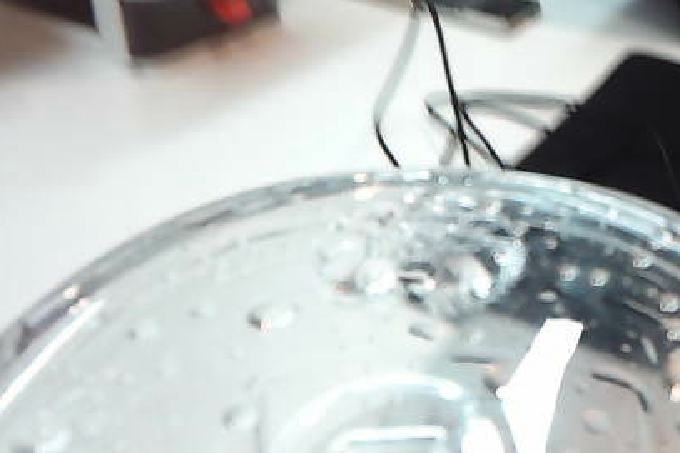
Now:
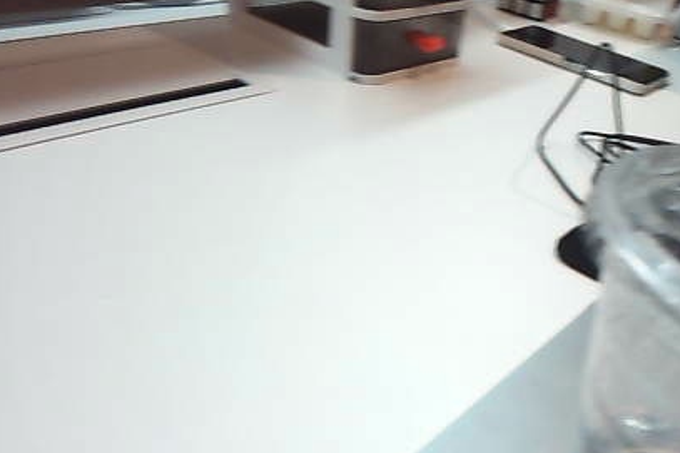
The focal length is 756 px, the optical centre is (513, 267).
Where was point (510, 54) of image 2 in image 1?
[347, 1]
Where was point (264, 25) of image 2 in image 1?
[18, 14]
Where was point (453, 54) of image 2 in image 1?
[271, 11]
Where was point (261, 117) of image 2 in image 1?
out of view
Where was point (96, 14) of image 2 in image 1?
out of view
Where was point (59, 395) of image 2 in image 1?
out of view
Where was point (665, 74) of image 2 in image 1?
[533, 4]
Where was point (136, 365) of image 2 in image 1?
out of view
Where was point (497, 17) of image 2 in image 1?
out of view
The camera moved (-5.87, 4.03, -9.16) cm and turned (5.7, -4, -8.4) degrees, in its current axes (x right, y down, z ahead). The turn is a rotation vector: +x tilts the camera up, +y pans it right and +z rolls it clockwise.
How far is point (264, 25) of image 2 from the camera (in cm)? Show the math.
In image 1: (18, 14)
Lens distortion: small
Without the rotation = (18, 14) rotated by (-5.7, 4, 8.4) degrees = (137, 43)
Shift in x = 137 - 264 = -127 px
Pixels from centre = 137 - 513 = -376 px
Depth = (focal length * move right - pixels from centre * move ahead) / shift = (756 * (-5.87) - (-376) * (-9.16)) / (-127) = (-4437.72 - 3444.16) / (-127) = -7881.88 / (-127) = 62.1 cm
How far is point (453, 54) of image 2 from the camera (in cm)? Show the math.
In image 1: (271, 11)
Lens distortion: small
Without the rotation = (271, 11) rotated by (-5.7, 4, 8.4) degrees = (367, 69)
Shift in x = 367 - 453 = -86 px
Pixels from centre = 367 - 513 = -146 px
Depth = (focal length * move right - pixels from centre * move ahead) / shift = (756 * (-5.87) - (-146) * (-9.16)) / (-86) = (-4437.72 - 1337.36) / (-86) = -5775.08 / (-86) = 67.2 cm
